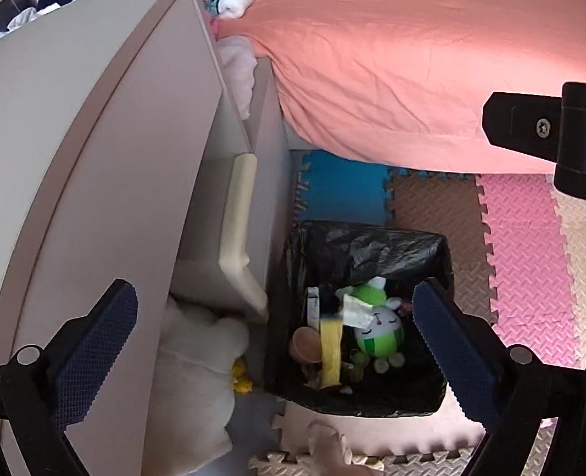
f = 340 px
Kindly provide the distance between the spot at x=99, y=232 and the worktop at x=55, y=132.
[A] 2.7 in
[B] 1.3 in
A
What is the distance between the spot at x=296, y=435 and the spot at x=547, y=90, measured point to point?
[A] 79.0 in
[B] 20.5 in
[C] 40.2 in
[D] 10.4 in
C
Now find how far the spot at x=366, y=255 is from the spot at x=541, y=289.
[A] 10.7 in
[B] 22.4 in
[C] 5.1 in
B
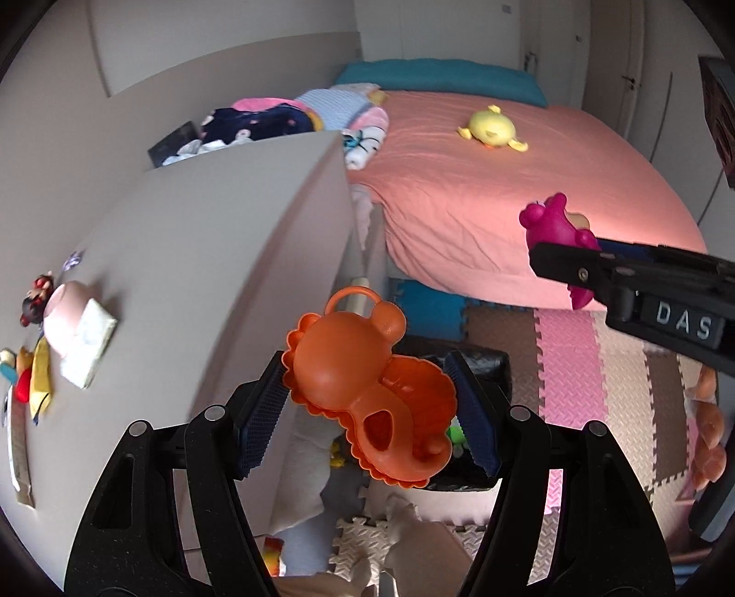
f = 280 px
Kindly provide the distance between the black bin at x=483, y=368 and the grey table at x=207, y=257.
[A] 39.3 in
[B] 90.8 in
[C] 59.7 in
[D] 25.8 in
D
What is the distance between the orange bear-shaped plastic toy at x=363, y=391 and the yellow plush at x=492, y=129, measured point to point?
[A] 68.5 in
[B] 41.5 in
B
Now find how far the spot at x=572, y=341 is from the salmon sheet at x=506, y=184.
[A] 24.9 in
[B] 12.0 in
[C] 5.7 in
A
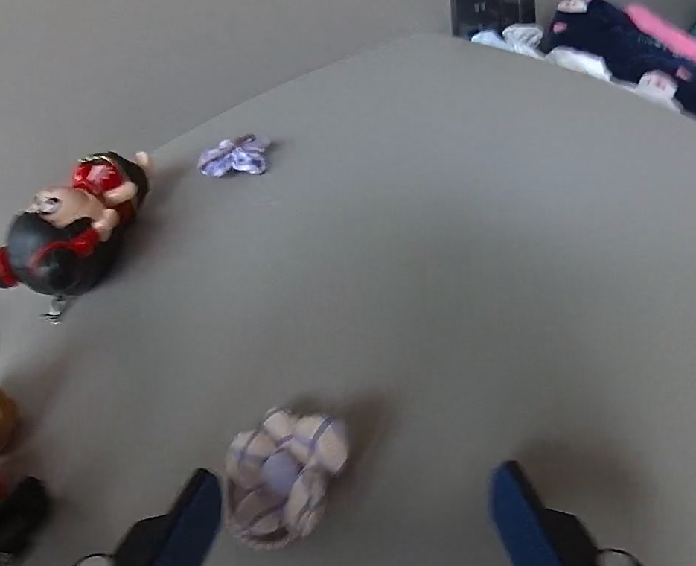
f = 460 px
Kindly provide the distance between the spot at x=45, y=515 and the spot at x=436, y=546.
[A] 11.6 in
[B] 2.4 in
[C] 5.3 in
[D] 1.1 in
C
What is the distance between the spot at x=414, y=42 and the spot at x=562, y=176, measured point to point?
[A] 10.1 in
[B] 5.8 in
A
Now find how far the spot at x=534, y=390 is from the spot at x=159, y=389.
[A] 15.4 in
[B] 3.0 in
[C] 8.9 in
[D] 5.1 in
D
